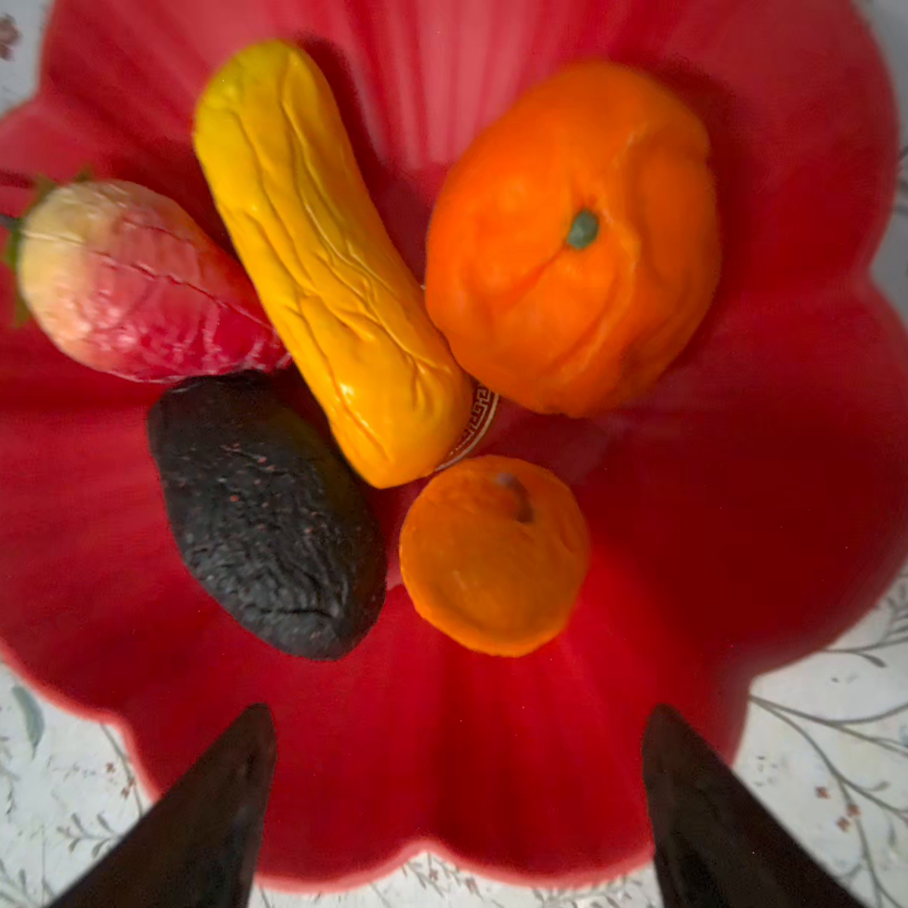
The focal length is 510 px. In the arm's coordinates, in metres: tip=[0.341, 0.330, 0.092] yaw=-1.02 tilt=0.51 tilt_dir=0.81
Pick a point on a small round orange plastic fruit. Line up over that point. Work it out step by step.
Small round orange plastic fruit: pixel (494, 534)
Spot straight below the gripper: (475, 657)
Offset right in the image: about 0.004 m
Offset up in the image: about 0.029 m
Image right, in the arm's axes = (cos(yaw), sin(yaw)) = (cos(-1.02), sin(-1.02)) = (0.523, -0.852)
Image up, in the arm's axes = (-sin(yaw), cos(yaw)) = (0.852, 0.523)
Move = offset right * image right + offset up * image up = 0.004 * (0.523, -0.852) + 0.029 * (0.852, 0.523) = (0.027, 0.012) m
New position = tip + move = (0.341, 0.330) + (0.027, 0.012) = (0.368, 0.342) m
Distance to move = sqrt(0.027^2 + 0.012^2) = 0.030 m
Lined up before the move (within 0.02 m)? 0.030 >= 0.02, so no
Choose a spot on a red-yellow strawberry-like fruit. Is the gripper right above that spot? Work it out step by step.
Red-yellow strawberry-like fruit: pixel (130, 288)
Spot straight below the gripper: (475, 657)
Offset right in the image: about -0.086 m
Offset up in the image: about 0.087 m
Image right, in the arm's axes = (cos(yaw), sin(yaw)) = (cos(-1.02), sin(-1.02)) = (0.523, -0.852)
Image up, in the arm's axes = (-sin(yaw), cos(yaw)) = (0.852, 0.523)
Move = offset right * image right + offset up * image up = -0.086 * (0.523, -0.852) + 0.087 * (0.852, 0.523) = (0.029, 0.119) m
New position = tip + move = (0.341, 0.330) + (0.029, 0.119) = (0.370, 0.449) m
Distance to move = sqrt(0.029^2 + 0.119^2) = 0.122 m
Lined up (within 0.02 m)? 0.122 >= 0.02, so no
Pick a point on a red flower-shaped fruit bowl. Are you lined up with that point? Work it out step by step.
Red flower-shaped fruit bowl: pixel (751, 486)
Spot straight below the gripper: (475, 657)
Offset right in the image: about 0.070 m
Offset up in the image: about 0.040 m
Image right, in the arm's axes = (cos(yaw), sin(yaw)) = (cos(-1.02), sin(-1.02)) = (0.523, -0.852)
Image up, in the arm's axes = (-sin(yaw), cos(yaw)) = (0.852, 0.523)
Move = offset right * image right + offset up * image up = 0.070 * (0.523, -0.852) + 0.040 * (0.852, 0.523) = (0.071, -0.039) m
New position = tip + move = (0.341, 0.330) + (0.071, -0.039) = (0.412, 0.291) m
Distance to move = sqrt(0.071^2 + (-0.039)^2) = 0.081 m
Lined up (within 0.02 m)? 0.081 >= 0.02, so no
